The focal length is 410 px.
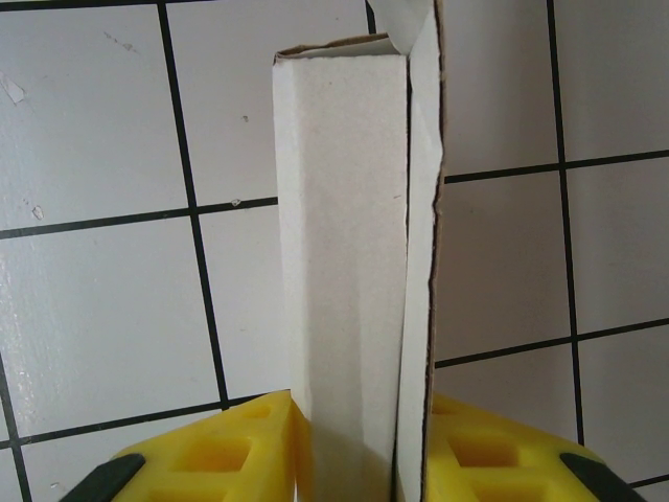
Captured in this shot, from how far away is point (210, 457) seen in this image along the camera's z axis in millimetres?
71

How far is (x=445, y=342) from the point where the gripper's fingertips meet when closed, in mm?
148

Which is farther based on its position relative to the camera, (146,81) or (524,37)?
(524,37)

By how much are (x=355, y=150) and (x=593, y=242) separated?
0.227m

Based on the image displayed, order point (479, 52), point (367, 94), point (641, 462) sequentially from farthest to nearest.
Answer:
point (641, 462) > point (479, 52) > point (367, 94)

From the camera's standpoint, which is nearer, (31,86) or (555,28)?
(31,86)

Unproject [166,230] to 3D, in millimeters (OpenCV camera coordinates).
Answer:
(-82, -12, 201)

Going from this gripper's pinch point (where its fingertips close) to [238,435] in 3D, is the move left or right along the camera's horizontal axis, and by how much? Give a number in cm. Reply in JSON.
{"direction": "left", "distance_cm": 1.8}

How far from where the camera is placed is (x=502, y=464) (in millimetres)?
63

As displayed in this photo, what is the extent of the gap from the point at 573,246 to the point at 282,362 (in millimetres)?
175

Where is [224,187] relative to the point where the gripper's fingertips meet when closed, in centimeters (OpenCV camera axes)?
(-5.6, -6.8, 11.0)

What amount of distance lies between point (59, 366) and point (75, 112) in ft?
0.399

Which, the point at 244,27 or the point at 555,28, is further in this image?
the point at 555,28

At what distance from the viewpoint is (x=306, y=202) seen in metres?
0.065

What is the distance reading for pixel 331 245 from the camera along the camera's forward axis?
65mm

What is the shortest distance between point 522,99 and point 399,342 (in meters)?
0.204

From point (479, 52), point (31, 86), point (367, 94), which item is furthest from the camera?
point (479, 52)

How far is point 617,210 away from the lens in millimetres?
236

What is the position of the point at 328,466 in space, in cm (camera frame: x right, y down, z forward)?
(-0.1, 3.8, 7.4)

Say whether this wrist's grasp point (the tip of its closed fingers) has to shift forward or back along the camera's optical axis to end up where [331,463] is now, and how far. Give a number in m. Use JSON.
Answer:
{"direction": "back", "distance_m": 0.019}

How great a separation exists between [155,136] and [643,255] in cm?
27.8

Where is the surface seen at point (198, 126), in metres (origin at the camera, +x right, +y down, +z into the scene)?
(-0.066, -0.063, 0.199)

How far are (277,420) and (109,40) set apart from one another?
19.8cm

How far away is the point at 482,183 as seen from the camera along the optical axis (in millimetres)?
223

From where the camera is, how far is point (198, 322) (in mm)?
207

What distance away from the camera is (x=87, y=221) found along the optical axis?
19.5cm

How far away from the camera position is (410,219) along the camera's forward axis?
64 mm
